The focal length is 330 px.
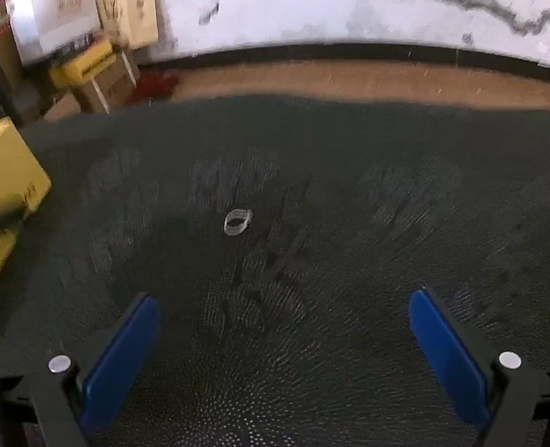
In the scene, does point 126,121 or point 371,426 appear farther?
point 126,121

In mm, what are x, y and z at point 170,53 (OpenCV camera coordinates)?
(-591, -930, 1561)

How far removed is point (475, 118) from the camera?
0.30 meters

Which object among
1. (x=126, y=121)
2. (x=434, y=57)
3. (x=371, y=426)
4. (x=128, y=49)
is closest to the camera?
(x=371, y=426)

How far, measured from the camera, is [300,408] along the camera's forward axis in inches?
6.53

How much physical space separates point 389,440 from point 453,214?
0.17 meters

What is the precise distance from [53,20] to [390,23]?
59.82 inches

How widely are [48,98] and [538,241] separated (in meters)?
1.79

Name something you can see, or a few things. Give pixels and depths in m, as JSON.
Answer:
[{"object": "wooden floor", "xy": [338, 81], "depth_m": 1.253}, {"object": "dark cloth", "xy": [391, 230], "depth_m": 0.231}]

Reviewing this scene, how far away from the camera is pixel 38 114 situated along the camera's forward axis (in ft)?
4.09

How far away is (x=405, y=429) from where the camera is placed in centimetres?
14.5

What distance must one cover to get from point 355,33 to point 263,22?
43.6 cm

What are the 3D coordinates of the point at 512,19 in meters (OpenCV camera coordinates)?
(1.032, -0.876, 0.919)

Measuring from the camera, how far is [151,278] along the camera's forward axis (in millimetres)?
241

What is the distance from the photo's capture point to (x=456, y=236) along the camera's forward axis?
0.707ft

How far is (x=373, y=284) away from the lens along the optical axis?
8.16 inches

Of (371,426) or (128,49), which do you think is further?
(128,49)

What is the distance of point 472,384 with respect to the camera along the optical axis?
0.07 meters
